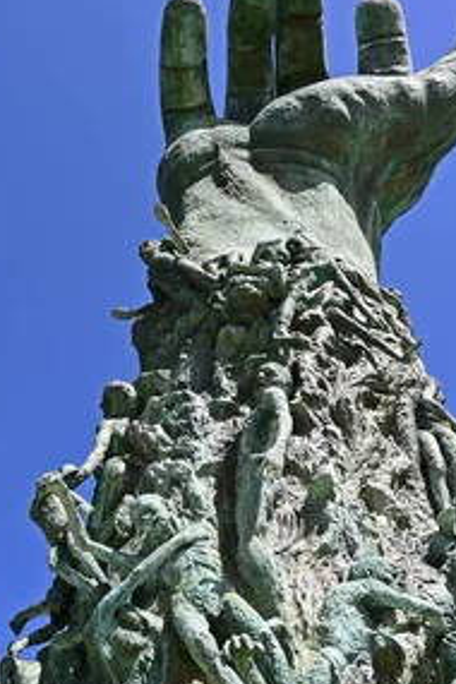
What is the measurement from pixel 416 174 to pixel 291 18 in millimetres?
1919

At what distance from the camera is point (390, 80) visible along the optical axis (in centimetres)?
975

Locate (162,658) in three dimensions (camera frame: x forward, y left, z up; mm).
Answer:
(5290, 277, -1334)

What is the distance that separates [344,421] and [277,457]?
764mm

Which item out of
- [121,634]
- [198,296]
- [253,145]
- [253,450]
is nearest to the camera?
[121,634]

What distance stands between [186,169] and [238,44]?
2282 millimetres

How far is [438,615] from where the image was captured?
5383 mm

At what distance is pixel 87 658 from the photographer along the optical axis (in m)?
5.75

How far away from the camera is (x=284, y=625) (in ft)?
17.6

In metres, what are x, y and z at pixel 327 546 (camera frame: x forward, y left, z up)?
(5.91, -0.47, -0.96)

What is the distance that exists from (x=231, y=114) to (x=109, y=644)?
20.4 feet

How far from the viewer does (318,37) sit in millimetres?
10797

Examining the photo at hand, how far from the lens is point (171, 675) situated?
5212 mm

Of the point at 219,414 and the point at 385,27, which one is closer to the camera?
the point at 219,414

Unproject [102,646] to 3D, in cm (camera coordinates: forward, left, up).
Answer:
(539, 54, -131)

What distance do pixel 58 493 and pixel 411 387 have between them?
225cm

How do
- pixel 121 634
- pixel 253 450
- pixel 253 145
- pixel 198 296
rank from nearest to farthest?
pixel 121 634 < pixel 253 450 < pixel 198 296 < pixel 253 145

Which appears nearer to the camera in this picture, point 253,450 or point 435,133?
point 253,450

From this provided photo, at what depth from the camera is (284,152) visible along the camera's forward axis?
9.05m

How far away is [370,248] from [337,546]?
3.66 m

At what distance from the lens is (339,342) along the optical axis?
7.22 meters

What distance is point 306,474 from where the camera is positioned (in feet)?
20.6
